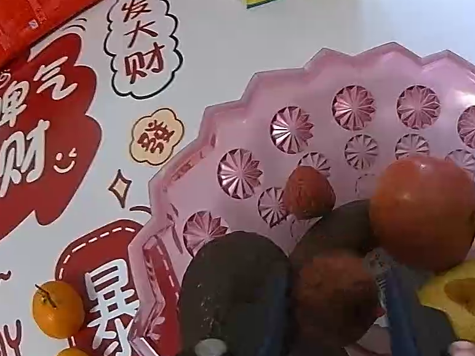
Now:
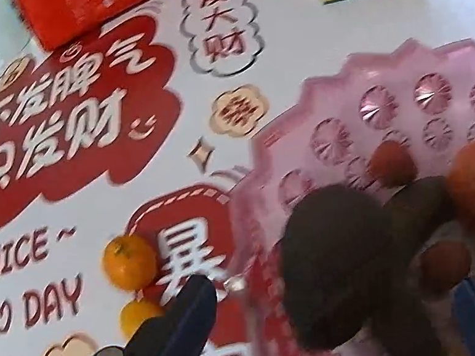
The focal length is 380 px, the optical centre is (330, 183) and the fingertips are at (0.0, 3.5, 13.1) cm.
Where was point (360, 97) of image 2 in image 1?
[270, 120]
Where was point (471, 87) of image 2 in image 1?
[398, 96]
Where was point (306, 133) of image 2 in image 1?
[211, 166]
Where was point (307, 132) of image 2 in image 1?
[212, 165]
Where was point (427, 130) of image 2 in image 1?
[349, 148]
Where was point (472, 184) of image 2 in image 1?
[397, 211]
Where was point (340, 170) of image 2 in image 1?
[251, 203]
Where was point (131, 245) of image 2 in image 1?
[56, 293]
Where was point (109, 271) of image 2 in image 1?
[39, 320]
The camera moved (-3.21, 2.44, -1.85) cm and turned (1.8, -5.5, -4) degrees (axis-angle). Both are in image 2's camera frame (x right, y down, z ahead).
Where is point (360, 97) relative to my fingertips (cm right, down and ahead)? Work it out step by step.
Match in image 1: (270, 120)
Lens distortion: small
Without the rotation = (270, 120) rotated by (-1.8, 5.5, 4) degrees = (311, 130)
Shift in x = 311 - 360 = -49 px
Pixels from centre = 311 - 330 = -19 px
Depth = (focal length * move right - pixels from centre * move ahead) / shift = (380 * (-3.21) - (-19) * (-1.85)) / (-49) = (-1219.8 - 35.15) / (-49) = -1254.95 / (-49) = 25.6 cm
Right of the camera ≈ 2.1 cm
Down from the camera ≈ -6.0 cm
From the fingertips = (right, down, depth) - fingertips = (2.1, -6.0, 25.6) - (0.0, 3.5, 13.1) = (2.1, -9.5, 12.5) cm
Is that point where the fingertips would close? no
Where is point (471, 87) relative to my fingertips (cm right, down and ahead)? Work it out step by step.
Match in image 1: (398, 96)
Lens distortion: too large to triangulate
Depth by eye ≈ 25.7 cm
Right of the camera ≈ 10.3 cm
Down from the camera ≈ -7.1 cm
From the fingertips = (right, down, depth) - fingertips = (10.3, -7.1, 25.7) - (0.0, 3.5, 13.1) = (10.3, -10.6, 12.6) cm
Is that point where the fingertips would close? no
